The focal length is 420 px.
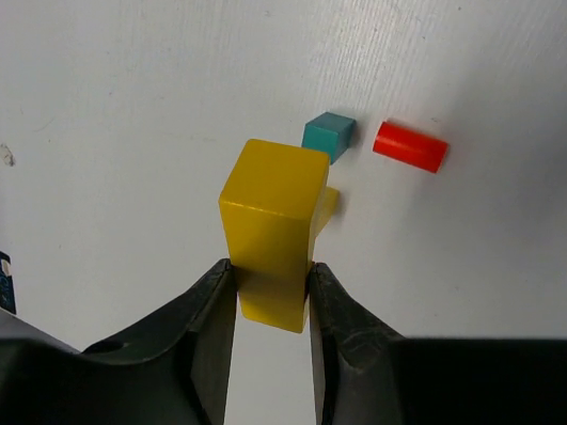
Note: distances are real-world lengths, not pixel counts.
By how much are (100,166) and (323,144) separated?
26.9cm

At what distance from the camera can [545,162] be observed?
0.294 m

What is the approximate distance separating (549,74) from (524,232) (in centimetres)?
11.5

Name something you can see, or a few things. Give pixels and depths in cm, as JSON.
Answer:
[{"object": "teal cube", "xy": [328, 135], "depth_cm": 29.4}, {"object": "red block", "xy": [409, 146], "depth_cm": 30.5}, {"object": "yellow block", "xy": [272, 215], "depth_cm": 10.8}]

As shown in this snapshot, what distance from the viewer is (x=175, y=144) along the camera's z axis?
0.404m

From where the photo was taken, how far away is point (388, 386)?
3.6 cm

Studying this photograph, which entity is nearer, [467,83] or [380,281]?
[467,83]

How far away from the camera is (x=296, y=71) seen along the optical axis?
1.102ft

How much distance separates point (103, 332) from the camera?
559 millimetres

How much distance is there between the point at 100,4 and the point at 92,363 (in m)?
0.417

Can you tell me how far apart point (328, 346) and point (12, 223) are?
0.589 meters

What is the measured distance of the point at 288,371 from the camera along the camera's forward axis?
0.460 metres

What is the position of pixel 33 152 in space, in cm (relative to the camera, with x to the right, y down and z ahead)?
(-28.5, -6.9, 48.0)

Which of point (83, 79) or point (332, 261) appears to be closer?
point (332, 261)

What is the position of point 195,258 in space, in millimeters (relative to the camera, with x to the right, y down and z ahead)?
(-93, 50, 448)

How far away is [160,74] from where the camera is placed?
1.252 ft

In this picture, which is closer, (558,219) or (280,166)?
(280,166)

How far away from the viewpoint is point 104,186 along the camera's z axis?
1.505ft
